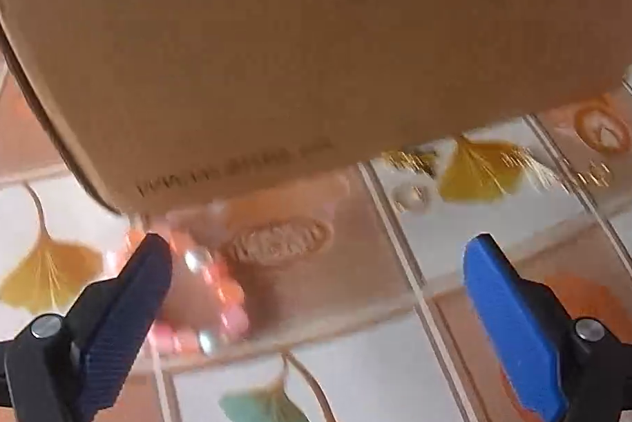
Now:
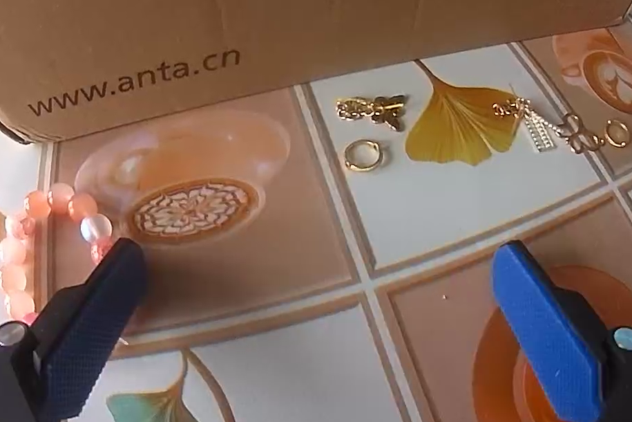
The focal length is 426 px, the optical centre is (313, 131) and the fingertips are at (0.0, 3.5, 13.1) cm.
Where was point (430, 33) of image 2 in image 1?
[474, 115]
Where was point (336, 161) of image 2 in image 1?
[388, 203]
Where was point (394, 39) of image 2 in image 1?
[447, 122]
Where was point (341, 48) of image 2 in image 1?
[406, 132]
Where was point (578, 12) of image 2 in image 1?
[585, 84]
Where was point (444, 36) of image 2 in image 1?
[484, 116]
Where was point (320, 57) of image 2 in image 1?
[389, 140]
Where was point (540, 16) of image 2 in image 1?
[556, 91]
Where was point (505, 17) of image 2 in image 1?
[531, 96]
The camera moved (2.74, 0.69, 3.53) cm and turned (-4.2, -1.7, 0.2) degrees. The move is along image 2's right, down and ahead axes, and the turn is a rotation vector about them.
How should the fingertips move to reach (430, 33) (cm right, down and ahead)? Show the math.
In image 1: (474, 115)
Lens distortion: too large to triangulate
Estimated depth ≈ 14.7 cm
Right of the camera ≈ 4.3 cm
Down from the camera ≈ -3.5 cm
From the fingertips = (right, down, depth) - fingertips = (4.3, -3.5, 14.7) - (0.0, 3.5, 13.1) = (4.3, -7.0, 1.6) cm
Would the fingertips close on that exact spot? no
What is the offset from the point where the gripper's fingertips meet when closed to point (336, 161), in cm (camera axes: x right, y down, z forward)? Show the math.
In image 1: (388, 203)
Lens distortion: small
Corrected for the turn = (388, 203) rotated by (4.2, 1.7, -0.2) degrees = (401, 171)
Parallax in x = 401 - 336 = 65 px
Pixels from centre = 401 - 313 = 88 px
Depth = (focal length * move right - pixels from centre * move ahead) / parallax = (426 * 2.74 - 88 * 3.53) / 65 = (1167.24 - 310.64) / 65 = 856.6 / 65 = 13.2 cm
Right of the camera = (x - centre x) * depth / focal length = (336 - 313) * 13.2 / 426 = 0.7 cm
Down from the camera = (y - centre y) * depth / focal length = (161 - 131) * 13.2 / 426 = 0.9 cm
From the fingertips = (right, down, depth) - fingertips = (0.7, 0.9, 13.2) - (0.0, 3.5, 13.1) = (0.7, -2.6, 0.1) cm
Would the fingertips close on that exact spot? no
